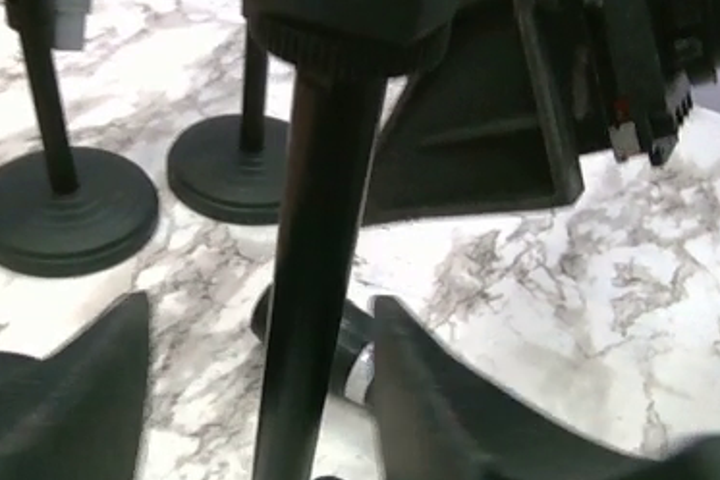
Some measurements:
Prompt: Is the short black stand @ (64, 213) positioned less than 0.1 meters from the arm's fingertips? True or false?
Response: false

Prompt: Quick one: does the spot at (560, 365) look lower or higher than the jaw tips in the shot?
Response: lower

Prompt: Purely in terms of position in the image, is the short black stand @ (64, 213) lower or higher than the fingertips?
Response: higher

